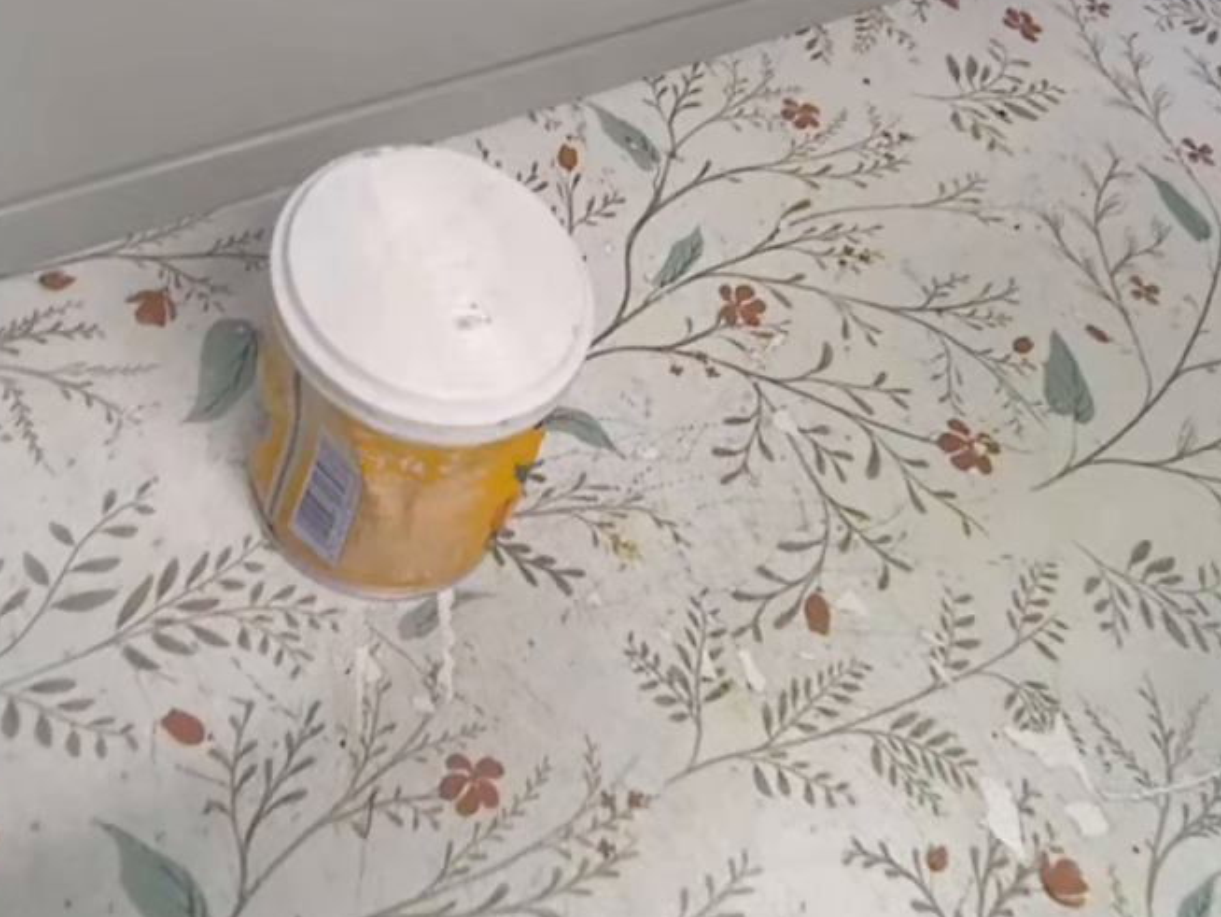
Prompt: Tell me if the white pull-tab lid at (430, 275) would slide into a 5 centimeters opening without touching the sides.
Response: no

